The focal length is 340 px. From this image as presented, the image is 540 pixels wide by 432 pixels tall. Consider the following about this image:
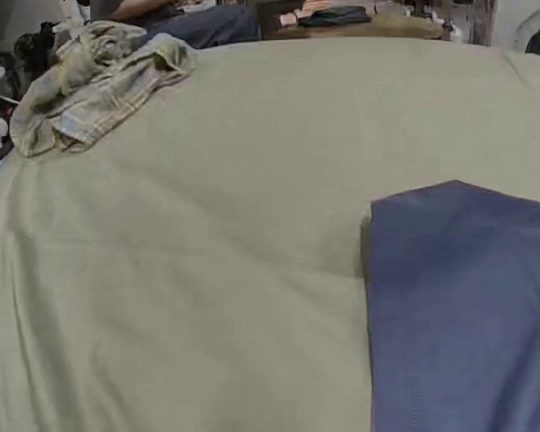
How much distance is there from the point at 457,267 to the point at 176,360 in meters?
0.156

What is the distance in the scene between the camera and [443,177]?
0.750 feet

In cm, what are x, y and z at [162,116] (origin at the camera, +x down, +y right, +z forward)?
(-13.4, -14.5, 44.5)

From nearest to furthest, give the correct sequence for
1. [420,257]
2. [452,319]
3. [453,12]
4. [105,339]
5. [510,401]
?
[510,401] → [452,319] → [420,257] → [105,339] → [453,12]

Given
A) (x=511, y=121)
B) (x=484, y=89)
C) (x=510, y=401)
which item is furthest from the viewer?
(x=484, y=89)

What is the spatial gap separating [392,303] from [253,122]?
255 mm

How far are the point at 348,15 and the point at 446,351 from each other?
5.570 feet

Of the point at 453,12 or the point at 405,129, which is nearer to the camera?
the point at 405,129

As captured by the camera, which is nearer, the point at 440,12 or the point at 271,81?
the point at 271,81

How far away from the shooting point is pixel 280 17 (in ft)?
5.282

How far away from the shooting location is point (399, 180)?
235mm

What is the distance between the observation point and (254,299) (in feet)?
0.603

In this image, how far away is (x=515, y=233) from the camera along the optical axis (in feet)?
0.537

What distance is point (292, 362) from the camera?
15.0 cm

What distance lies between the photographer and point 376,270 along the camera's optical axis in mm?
171

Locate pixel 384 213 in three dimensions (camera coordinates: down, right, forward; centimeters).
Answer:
(-0.2, 6.5, 19.1)

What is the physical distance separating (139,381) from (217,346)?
0.161 ft

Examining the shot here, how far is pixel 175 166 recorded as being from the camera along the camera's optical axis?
32.3 cm

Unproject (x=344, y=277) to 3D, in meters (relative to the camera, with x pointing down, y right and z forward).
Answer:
(0.033, 0.040, 0.180)

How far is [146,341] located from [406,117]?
0.935ft

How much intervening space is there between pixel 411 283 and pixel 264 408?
0.312 ft

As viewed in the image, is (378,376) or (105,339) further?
(105,339)

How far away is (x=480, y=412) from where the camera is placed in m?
0.104
